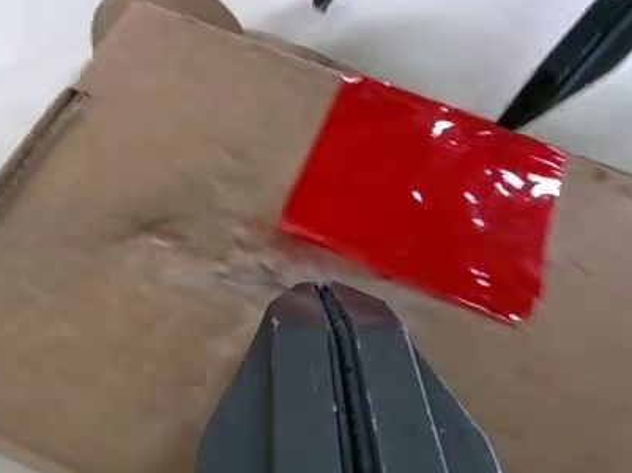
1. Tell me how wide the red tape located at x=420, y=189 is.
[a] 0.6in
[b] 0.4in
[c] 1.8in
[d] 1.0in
[c] 1.8in
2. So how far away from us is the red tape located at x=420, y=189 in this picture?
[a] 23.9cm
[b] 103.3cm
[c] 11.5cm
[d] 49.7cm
[c] 11.5cm
